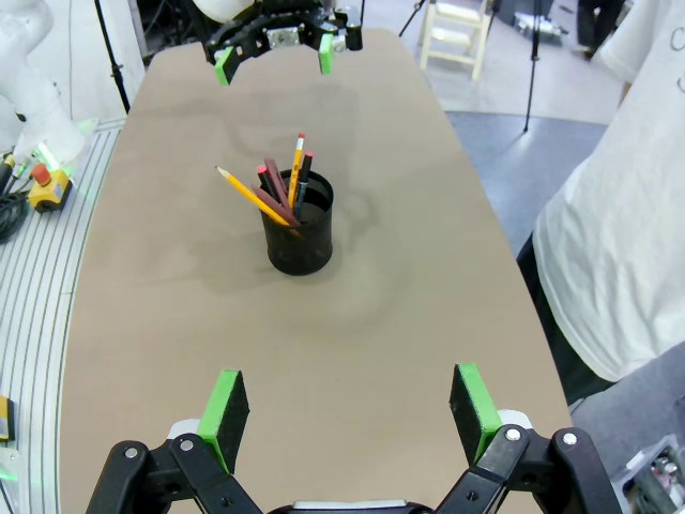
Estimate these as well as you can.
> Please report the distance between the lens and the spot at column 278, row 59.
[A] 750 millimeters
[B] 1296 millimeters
[A]
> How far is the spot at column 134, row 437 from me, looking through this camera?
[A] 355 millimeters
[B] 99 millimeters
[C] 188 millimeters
[A]
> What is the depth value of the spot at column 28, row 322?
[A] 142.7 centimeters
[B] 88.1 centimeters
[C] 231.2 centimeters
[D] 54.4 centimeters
[D]
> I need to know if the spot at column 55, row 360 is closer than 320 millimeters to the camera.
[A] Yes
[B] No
[B]
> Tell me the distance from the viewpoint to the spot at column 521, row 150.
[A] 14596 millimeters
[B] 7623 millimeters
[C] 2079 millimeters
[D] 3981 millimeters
[C]
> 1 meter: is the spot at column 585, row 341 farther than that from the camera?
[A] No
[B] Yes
[A]
